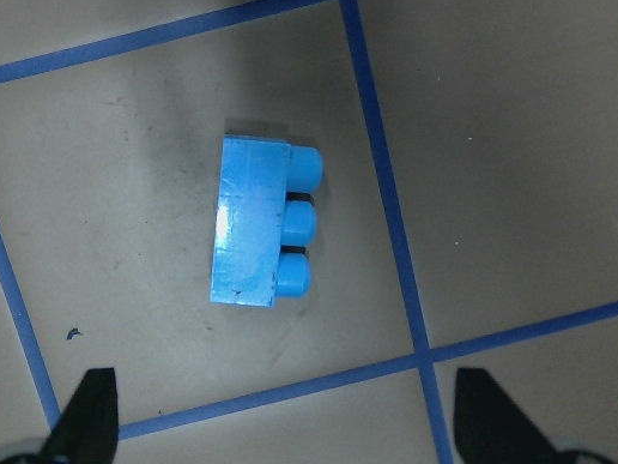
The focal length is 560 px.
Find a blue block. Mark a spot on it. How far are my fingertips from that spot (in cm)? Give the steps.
Where the fingertips would meet: pixel (289, 378), depth ≈ 16.0 cm
Blue block: pixel (262, 169), depth ≈ 30.5 cm
Forward = object depth - fingertip depth = 30.5 - 16.0 = 14.5 cm
Right of the fingertips ≈ -0.3 cm
Down from the fingertips ≈ -6.2 cm
Distance = √(forward² + right² + down²) = √(14.5² + (-0.3)² + (-6.2)²) = 15.8 cm
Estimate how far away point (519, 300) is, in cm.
35.6
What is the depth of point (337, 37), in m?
0.33
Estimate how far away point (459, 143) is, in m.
0.34
